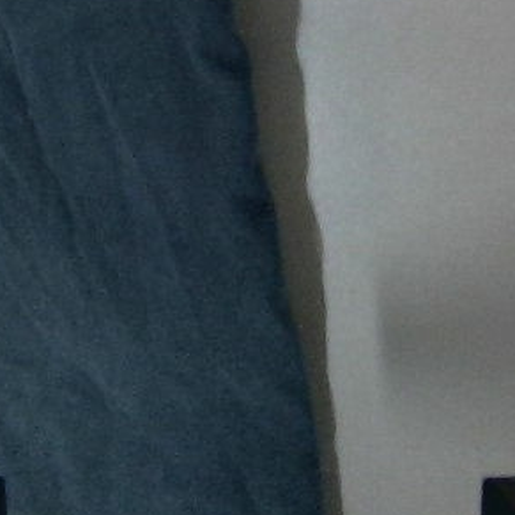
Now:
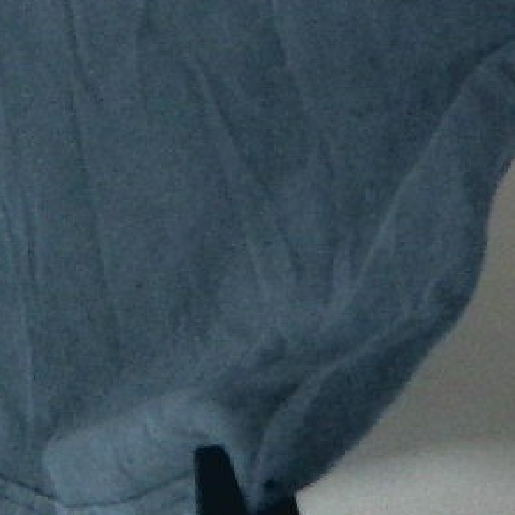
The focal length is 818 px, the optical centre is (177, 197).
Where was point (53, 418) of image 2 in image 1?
out of view
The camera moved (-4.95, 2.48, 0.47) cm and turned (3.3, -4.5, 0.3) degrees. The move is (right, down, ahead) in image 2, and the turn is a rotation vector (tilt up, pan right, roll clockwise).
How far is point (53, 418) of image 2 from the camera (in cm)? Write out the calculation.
In image 1: out of view, so can't triangulate
Estimated depth ≈ 27.9 cm
